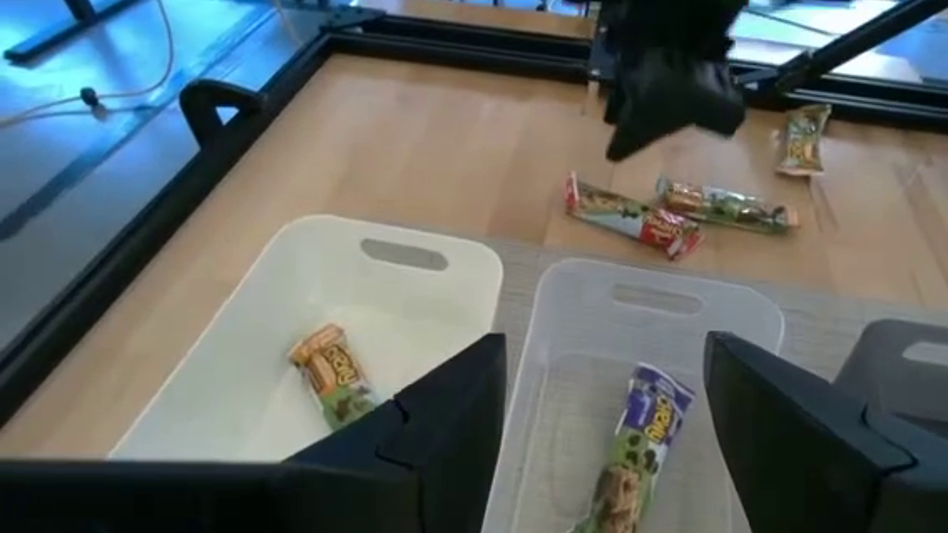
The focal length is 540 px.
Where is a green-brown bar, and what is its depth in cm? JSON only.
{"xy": [328, 371], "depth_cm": 32.5}
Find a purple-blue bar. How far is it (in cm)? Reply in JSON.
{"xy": [637, 446], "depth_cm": 30.7}
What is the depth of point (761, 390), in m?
0.080
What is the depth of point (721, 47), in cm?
31.2
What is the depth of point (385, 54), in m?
0.644
